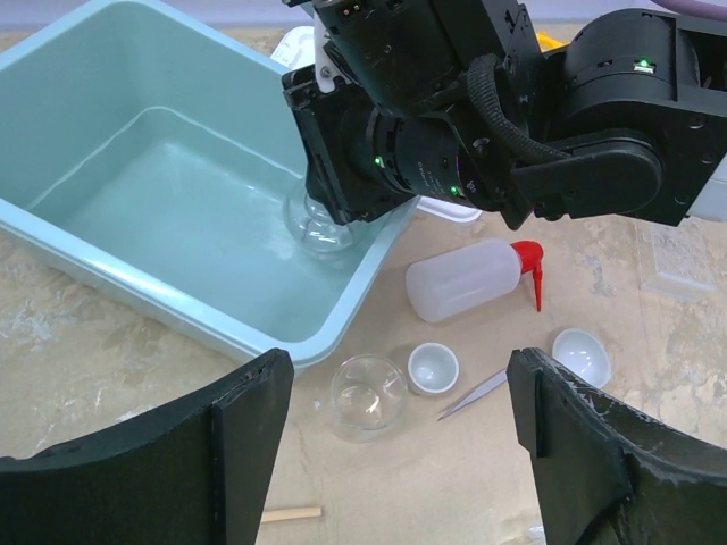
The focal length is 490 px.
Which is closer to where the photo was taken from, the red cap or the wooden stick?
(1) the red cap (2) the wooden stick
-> 2
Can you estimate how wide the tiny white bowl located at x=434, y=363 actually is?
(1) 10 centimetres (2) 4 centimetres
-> 2
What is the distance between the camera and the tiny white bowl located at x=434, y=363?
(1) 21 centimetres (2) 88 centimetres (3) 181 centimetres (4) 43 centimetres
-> 4
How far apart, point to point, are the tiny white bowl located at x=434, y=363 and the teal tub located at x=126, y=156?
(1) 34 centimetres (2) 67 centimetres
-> 1
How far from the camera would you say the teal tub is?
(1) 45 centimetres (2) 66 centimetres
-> 1
